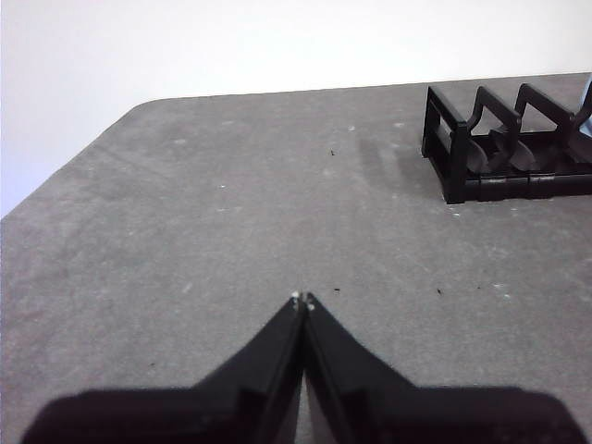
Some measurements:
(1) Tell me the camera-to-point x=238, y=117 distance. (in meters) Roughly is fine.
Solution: 0.66 m or so.
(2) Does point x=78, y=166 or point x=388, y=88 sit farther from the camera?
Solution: It's point x=388, y=88.
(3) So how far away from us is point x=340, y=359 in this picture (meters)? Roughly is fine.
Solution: The depth is 0.09 m.
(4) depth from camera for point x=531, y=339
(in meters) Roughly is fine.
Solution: The camera is 0.26 m from point x=531, y=339.
